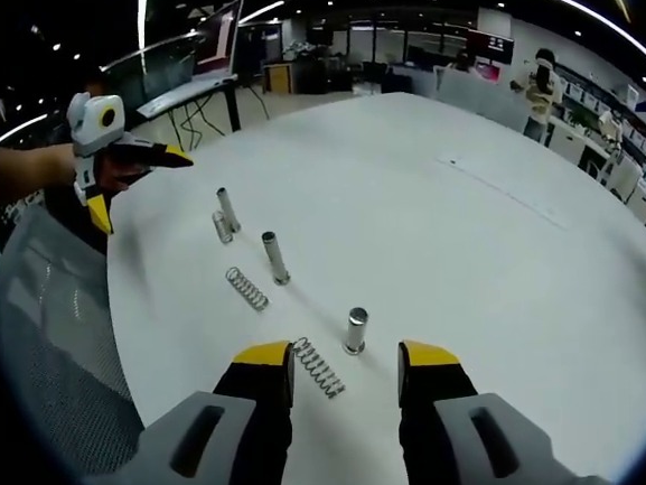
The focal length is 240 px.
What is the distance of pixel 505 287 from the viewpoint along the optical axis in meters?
0.198

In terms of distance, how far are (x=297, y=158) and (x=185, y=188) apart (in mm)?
215

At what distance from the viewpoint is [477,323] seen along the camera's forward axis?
6.94 inches

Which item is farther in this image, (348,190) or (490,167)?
(490,167)

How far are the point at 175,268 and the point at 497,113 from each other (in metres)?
1.288

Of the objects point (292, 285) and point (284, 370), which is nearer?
point (284, 370)

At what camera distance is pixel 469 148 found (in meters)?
0.458

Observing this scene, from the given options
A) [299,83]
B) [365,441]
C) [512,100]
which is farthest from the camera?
[299,83]

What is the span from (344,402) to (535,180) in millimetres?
584

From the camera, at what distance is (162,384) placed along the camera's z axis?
0.147 m

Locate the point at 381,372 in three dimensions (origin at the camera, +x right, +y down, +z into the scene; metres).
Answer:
(0.043, 0.100, 0.159)

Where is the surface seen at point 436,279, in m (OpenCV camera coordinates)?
(0.112, 0.037, 0.215)

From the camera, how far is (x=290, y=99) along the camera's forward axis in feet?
12.874

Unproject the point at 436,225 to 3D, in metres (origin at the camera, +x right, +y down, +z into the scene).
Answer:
(0.140, -0.021, 0.271)

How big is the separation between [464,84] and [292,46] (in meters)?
4.774

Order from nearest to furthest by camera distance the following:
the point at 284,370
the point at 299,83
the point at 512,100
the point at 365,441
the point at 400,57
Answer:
the point at 284,370, the point at 365,441, the point at 512,100, the point at 400,57, the point at 299,83

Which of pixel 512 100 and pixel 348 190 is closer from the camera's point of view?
pixel 348 190

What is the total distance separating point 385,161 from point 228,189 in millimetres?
271

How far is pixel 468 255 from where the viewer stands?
234 mm

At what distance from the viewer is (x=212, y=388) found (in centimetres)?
15.1

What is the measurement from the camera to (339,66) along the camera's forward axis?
3971 mm

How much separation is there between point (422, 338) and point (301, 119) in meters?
0.618

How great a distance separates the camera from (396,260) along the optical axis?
236 mm
